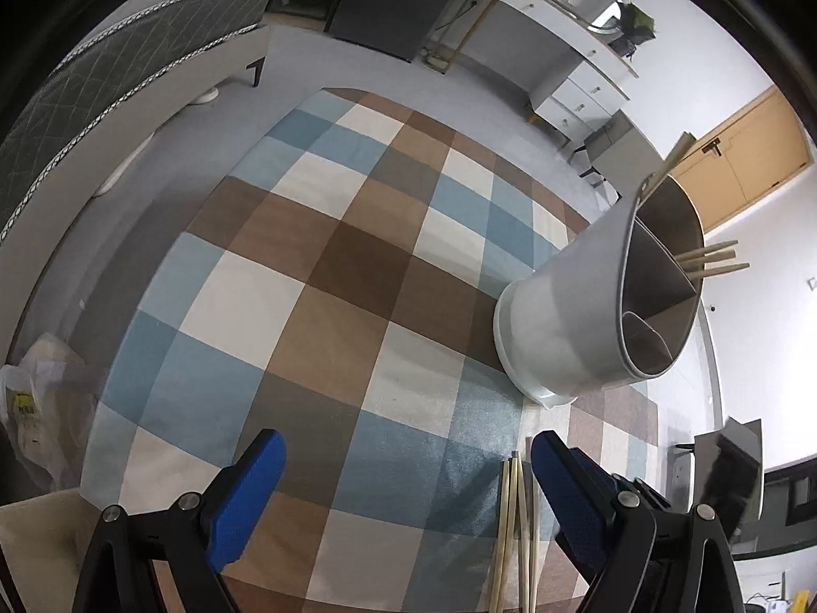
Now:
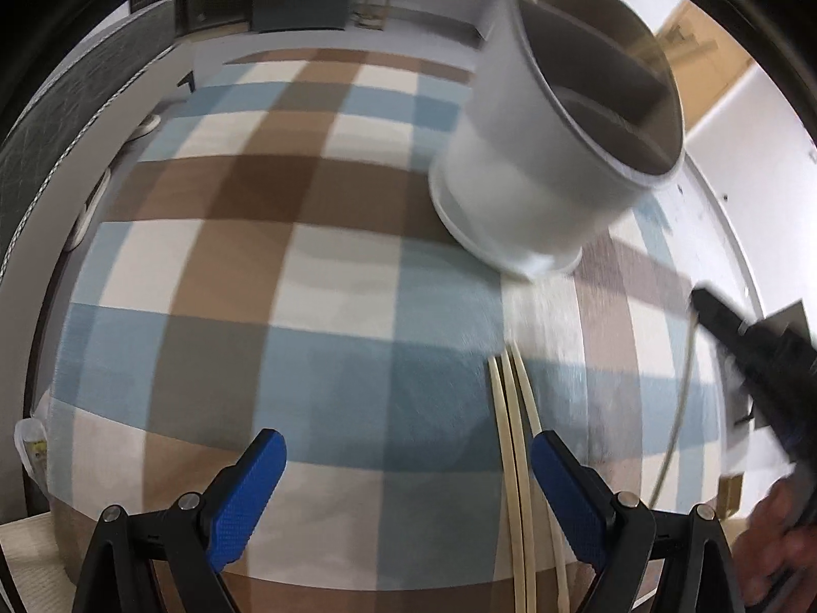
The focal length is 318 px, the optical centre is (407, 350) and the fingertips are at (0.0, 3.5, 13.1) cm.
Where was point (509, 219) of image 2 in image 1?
[549, 371]
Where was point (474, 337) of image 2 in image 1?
[498, 442]
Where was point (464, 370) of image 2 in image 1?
[487, 465]
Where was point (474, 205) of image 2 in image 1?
[528, 352]
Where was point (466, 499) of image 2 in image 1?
[470, 554]
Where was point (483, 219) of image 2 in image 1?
[531, 364]
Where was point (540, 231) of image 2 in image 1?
[563, 382]
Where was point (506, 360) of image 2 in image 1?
[515, 463]
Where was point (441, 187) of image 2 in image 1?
[504, 321]
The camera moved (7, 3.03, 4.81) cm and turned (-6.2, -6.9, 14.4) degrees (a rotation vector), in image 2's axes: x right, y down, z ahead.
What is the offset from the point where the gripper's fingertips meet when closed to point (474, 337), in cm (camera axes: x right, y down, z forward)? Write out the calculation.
Match in image 1: (498, 442)
Lens distortion: too large to triangulate
Depth ≈ 17.0 cm
Right of the camera = (x - centre x) * depth / focal length = (474 - 407) * 17.0 / 318 = 3.6 cm
Down from the camera = (y - centre y) * depth / focal length = (337 - 350) * 17.0 / 318 = -0.7 cm
Offset = (right, down, depth) - fingertips = (3.6, -0.7, 17.0) - (0.0, 3.5, 13.1) = (3.6, -4.2, 3.9) cm
Between the fingers? no
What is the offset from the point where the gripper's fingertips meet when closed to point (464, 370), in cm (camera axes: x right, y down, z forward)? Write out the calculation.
Match in image 1: (487, 465)
Lens distortion: too large to triangulate
Depth ≈ 16.4 cm
Right of the camera = (x - centre x) * depth / focal length = (464 - 407) * 16.4 / 318 = 2.9 cm
Down from the camera = (y - centre y) * depth / focal length = (370 - 350) * 16.4 / 318 = 1.0 cm
Offset = (right, down, depth) - fingertips = (2.9, 1.0, 16.4) - (0.0, 3.5, 13.1) = (2.9, -2.5, 3.3) cm
Between the fingers? no
